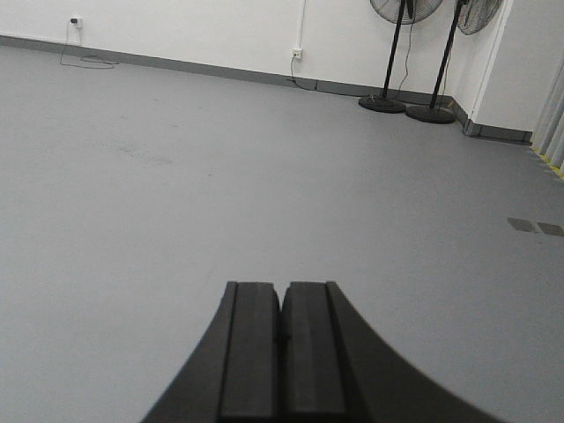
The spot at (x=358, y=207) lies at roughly 2.02 m from the camera.
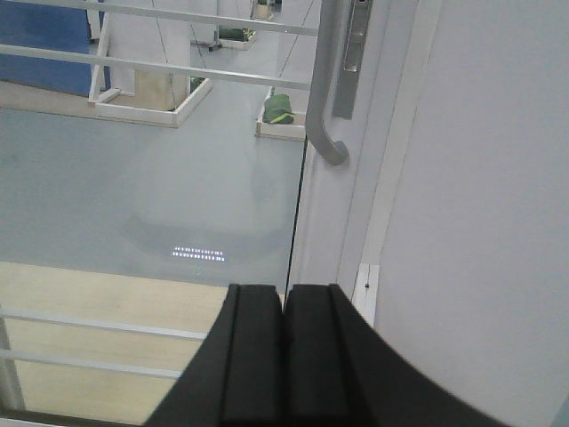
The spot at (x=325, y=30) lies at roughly 0.48 m from the camera.
